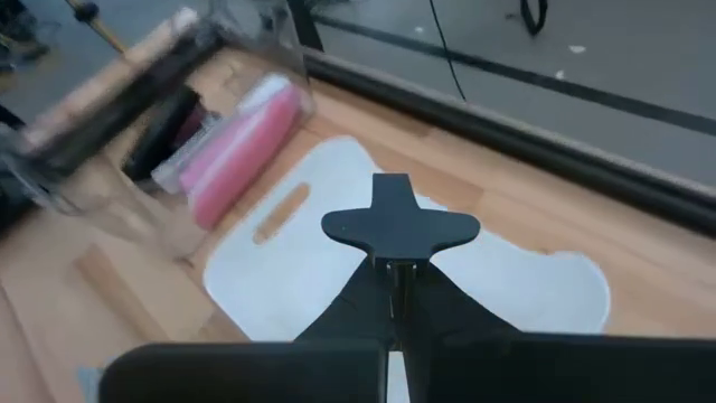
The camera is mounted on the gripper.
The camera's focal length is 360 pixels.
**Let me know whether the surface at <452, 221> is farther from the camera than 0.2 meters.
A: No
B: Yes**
A

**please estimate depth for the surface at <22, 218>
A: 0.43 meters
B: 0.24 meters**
A

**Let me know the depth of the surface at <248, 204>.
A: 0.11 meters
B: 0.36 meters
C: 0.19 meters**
B

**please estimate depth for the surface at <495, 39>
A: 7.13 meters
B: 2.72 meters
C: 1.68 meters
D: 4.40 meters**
C

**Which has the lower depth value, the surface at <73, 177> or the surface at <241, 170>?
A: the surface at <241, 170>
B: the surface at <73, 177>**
A

